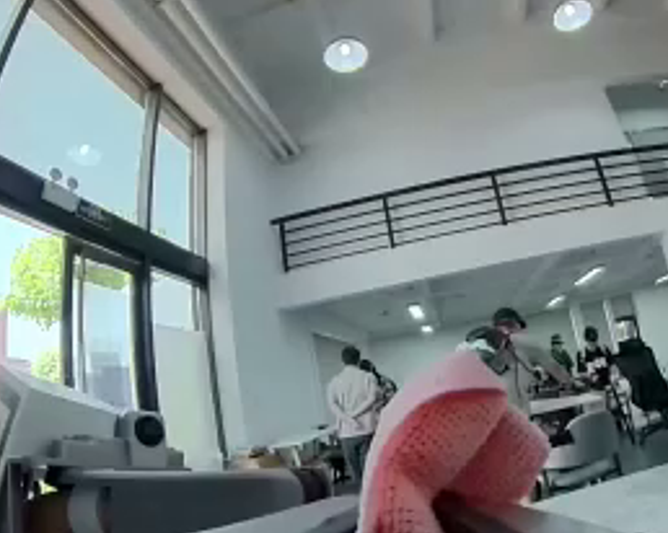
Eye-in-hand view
Which has the larger distance to the camera, the surface at column 368, row 174 or the surface at column 506, row 244?
Answer: the surface at column 368, row 174
what depth is the surface at column 117, row 107 at
Answer: approx. 3.70 m
is the surface at column 306, row 324 further away than 3 m from cam
Return a boolean.
Answer: true
The surface at column 438, row 14 is how far from the camera?
Answer: approx. 5.18 m
Depth of the surface at column 58, row 366 from the viewer?
Answer: approx. 2.51 m
Check whether the distance from the camera to the surface at column 112, row 71 exceeds 9 m. Return a boolean.
Answer: false
What is the true 3D distance from the surface at column 58, row 366 to the surface at column 506, row 244?
Answer: approx. 4.75 m
I want to know how far the surface at column 306, row 324 is from the surface at column 112, row 71.
Answer: approx. 4.08 m
